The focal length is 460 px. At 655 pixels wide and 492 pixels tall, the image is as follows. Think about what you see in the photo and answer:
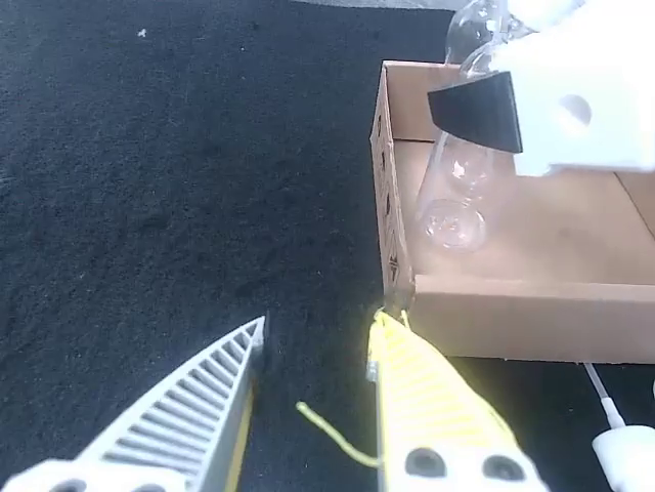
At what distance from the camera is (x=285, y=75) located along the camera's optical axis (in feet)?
1.041

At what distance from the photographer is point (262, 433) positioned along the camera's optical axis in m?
0.179

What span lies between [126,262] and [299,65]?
187mm

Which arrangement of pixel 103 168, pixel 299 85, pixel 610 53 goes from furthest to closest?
pixel 299 85
pixel 103 168
pixel 610 53

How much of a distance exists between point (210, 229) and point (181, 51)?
160 millimetres

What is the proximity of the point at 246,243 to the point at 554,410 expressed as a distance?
15.4 cm

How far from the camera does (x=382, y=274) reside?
0.739ft

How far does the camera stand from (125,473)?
0.246ft

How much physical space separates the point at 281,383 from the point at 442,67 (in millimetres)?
179

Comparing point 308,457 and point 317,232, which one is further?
point 317,232

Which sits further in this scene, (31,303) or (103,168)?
(103,168)

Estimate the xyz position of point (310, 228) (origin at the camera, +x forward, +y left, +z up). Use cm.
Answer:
(24.0, 0.3, 0.6)

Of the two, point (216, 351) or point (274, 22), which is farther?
point (274, 22)

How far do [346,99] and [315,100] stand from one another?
0.021m

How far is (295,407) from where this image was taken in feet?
0.608

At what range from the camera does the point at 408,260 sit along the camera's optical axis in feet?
0.570

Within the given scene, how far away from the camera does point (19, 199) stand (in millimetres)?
235

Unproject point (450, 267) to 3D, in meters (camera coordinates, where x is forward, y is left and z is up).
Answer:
(0.233, -0.067, -0.014)

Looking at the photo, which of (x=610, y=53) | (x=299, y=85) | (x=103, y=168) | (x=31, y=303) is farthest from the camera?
(x=299, y=85)

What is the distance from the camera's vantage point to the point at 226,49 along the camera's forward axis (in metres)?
0.331

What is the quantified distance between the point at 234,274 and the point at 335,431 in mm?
83

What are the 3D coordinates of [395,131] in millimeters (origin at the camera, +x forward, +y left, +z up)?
(280, -48, 65)

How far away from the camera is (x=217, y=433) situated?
0.091 meters
